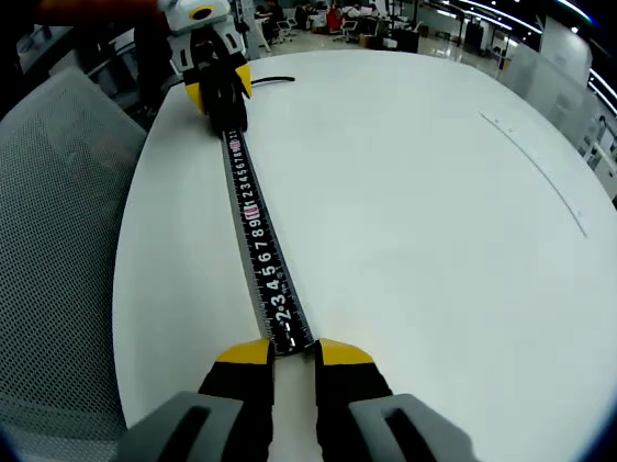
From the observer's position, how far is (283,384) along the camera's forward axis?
11.3 cm

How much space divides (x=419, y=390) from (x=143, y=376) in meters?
0.183

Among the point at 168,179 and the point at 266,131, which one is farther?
the point at 266,131

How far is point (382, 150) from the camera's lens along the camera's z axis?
0.228 metres

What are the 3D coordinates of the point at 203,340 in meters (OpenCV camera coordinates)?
(-0.067, 0.071, 0.127)

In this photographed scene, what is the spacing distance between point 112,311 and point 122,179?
0.612 feet

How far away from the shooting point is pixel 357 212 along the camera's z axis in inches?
7.14

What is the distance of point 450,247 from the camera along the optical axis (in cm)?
16.0

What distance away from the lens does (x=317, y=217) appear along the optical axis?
0.179 m

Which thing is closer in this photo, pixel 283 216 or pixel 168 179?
pixel 283 216

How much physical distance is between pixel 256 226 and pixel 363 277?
0.082m

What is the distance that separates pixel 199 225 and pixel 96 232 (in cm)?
13.0

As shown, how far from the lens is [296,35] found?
3.798 m

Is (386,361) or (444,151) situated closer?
(386,361)

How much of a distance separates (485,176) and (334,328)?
0.797 ft

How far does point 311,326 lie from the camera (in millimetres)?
133

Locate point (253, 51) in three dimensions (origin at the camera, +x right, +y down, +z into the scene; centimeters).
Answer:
(-23.8, -81.7, 79.5)

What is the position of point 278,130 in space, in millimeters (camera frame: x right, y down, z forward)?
(-35, -120, 256)

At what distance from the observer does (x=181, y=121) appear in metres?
0.300

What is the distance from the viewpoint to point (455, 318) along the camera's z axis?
12.9cm

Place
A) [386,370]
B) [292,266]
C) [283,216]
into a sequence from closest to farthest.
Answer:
[386,370] < [292,266] < [283,216]

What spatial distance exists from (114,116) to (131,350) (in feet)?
1.092

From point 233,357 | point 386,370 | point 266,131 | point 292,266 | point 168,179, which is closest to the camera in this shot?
point 233,357
